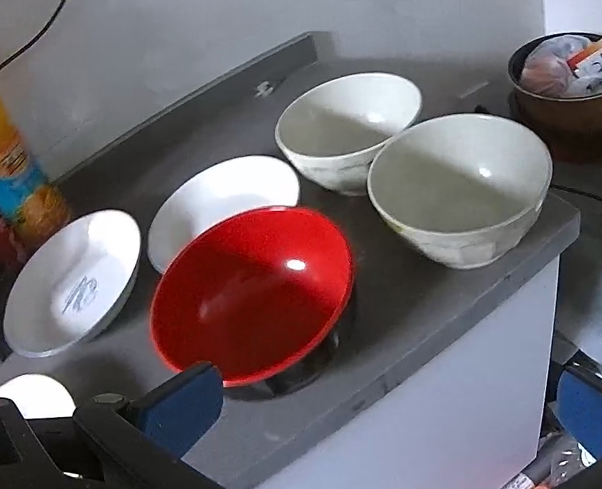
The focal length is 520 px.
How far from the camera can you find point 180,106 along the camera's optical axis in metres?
0.69

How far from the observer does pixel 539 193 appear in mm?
346

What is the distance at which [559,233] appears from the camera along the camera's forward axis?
1.349 ft

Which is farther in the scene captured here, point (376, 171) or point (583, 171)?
point (583, 171)

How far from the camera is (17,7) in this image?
20.70 inches

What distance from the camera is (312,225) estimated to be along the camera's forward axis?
0.40 meters

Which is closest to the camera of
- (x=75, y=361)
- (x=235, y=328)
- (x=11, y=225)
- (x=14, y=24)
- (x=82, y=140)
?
(x=235, y=328)

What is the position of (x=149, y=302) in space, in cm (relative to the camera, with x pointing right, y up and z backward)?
(-15.5, -5.8, -51.2)

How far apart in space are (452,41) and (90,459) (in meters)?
0.94

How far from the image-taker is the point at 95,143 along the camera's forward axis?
67.6 centimetres

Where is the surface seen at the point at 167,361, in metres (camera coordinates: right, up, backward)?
(-0.094, -0.080, -0.348)

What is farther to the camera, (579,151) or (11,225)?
(579,151)

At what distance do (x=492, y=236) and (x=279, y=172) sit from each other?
0.26 meters

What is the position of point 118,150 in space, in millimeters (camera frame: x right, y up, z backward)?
(-255, 127, -682)

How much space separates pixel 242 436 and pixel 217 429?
0.02 m

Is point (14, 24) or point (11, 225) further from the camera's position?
point (11, 225)

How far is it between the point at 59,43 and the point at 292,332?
47.8cm

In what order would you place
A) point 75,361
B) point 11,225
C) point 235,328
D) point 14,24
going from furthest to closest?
point 11,225 → point 14,24 → point 75,361 → point 235,328

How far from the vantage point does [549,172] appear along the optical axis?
13.76 inches

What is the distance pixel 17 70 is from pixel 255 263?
423 mm

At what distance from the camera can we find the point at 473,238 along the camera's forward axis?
0.35 metres

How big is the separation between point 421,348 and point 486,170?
17.2cm

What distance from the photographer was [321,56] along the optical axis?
76.8cm
